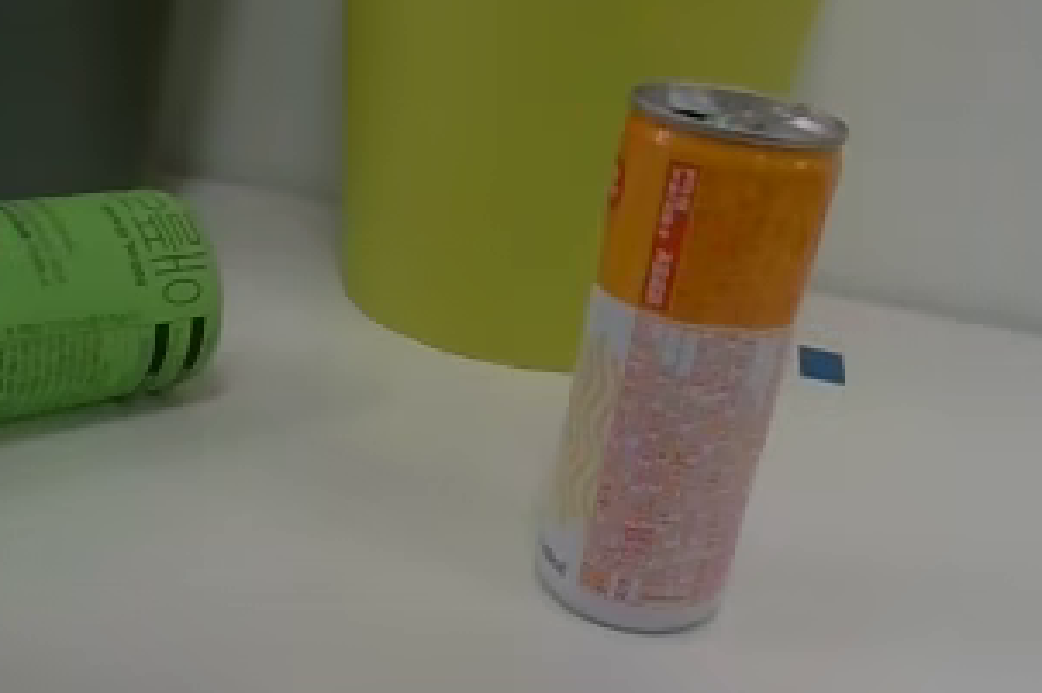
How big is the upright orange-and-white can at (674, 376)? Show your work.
True size: about 13.7 cm
Opposite edges: (612, 627), (745, 95)
Apparent size = sqrt((745 - 612)^2 + (627 - 95)^2) = 548 px
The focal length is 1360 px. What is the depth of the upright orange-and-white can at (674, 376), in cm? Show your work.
Distance = focal length * true size / apparent size = 1360 * 13.7 / 548 = 34.0 cm
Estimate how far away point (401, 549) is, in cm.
38.3
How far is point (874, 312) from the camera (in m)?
0.643
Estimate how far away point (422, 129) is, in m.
0.481
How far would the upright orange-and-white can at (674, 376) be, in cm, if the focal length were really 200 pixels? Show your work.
Distance = focal length * true size / apparent size = 200 * 13.7 / 548 = 5.0 cm
